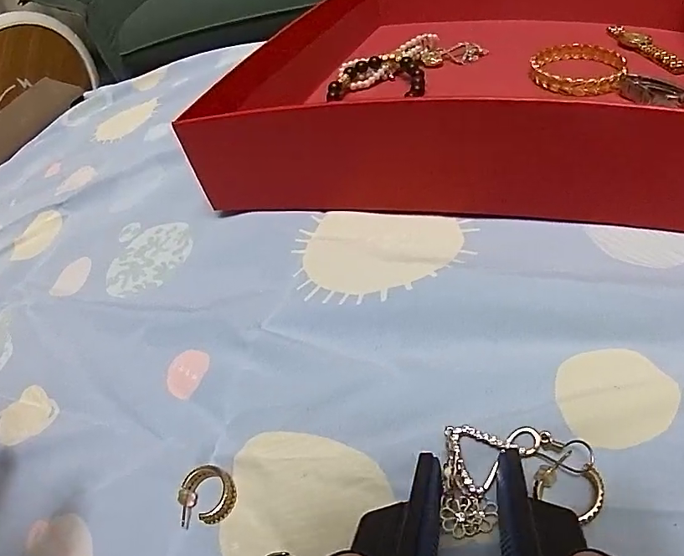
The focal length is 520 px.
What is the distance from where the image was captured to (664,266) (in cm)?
14.5

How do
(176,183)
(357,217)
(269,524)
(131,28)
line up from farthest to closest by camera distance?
1. (131,28)
2. (176,183)
3. (357,217)
4. (269,524)

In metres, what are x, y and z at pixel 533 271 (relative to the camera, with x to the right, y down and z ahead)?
(0.062, -0.003, 0.159)

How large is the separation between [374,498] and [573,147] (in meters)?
0.121

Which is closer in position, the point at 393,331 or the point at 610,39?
the point at 393,331

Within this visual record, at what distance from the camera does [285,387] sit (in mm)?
157

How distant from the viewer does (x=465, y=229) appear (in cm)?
18.3

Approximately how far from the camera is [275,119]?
186 mm

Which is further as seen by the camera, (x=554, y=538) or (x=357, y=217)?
(x=357, y=217)

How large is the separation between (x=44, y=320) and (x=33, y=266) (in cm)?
6.6

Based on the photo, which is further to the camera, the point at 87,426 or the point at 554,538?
the point at 87,426

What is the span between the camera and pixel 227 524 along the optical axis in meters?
0.130

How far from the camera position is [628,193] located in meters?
0.151

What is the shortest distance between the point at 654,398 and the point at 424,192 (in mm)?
109

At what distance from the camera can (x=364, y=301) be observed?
172 millimetres

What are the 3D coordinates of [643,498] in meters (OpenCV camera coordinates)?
(0.070, 0.053, 0.099)

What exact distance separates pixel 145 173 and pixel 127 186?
0.014 meters

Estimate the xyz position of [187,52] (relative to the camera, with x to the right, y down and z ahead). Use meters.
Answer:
(-0.374, -0.509, 1.062)

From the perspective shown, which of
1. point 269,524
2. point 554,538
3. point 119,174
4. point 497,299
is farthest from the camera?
point 119,174

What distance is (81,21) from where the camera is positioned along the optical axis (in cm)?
110.9

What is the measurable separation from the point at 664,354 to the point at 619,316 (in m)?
0.019

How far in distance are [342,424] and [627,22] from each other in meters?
0.336

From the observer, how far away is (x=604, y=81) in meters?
0.228
